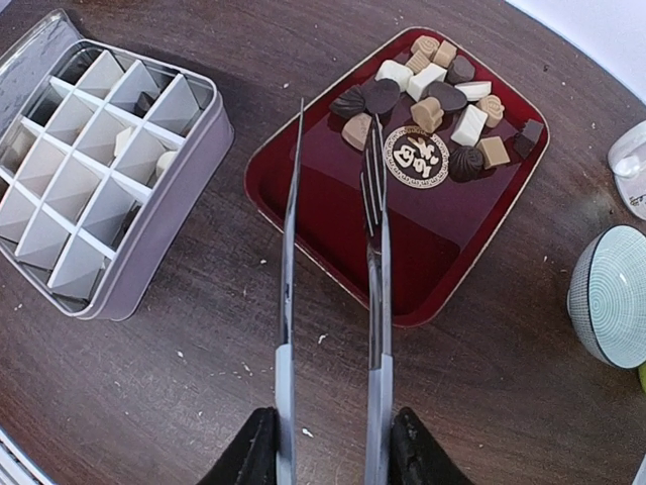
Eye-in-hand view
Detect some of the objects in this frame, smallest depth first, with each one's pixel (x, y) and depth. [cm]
1. white compartment box: [104, 164], 23.2 cm
2. light brown chocolate: [428, 113], 24.5 cm
3. dark brown chocolate: [465, 164], 24.6 cm
4. dark brown chocolate: [351, 103], 24.6 cm
5. dark brown chocolate: [529, 136], 24.6 cm
6. light brown chocolate: [495, 153], 24.7 cm
7. red tray: [440, 232], 24.9 cm
8. dark brown chocolate: [381, 96], 25.2 cm
9. white chocolate: [469, 126], 25.4 cm
10. dark brown chocolate: [450, 98], 25.5 cm
11. white chocolate: [417, 87], 25.8 cm
12. white chocolate: [473, 91], 25.9 cm
13. white chocolate: [390, 69], 26.0 cm
14. light brown chocolate: [491, 105], 26.0 cm
15. light brown chocolate: [418, 62], 26.4 cm
16. dark brown chocolate: [460, 70], 26.6 cm
17. light brown chocolate: [446, 53], 26.6 cm
18. light brown chocolate: [428, 45], 26.7 cm

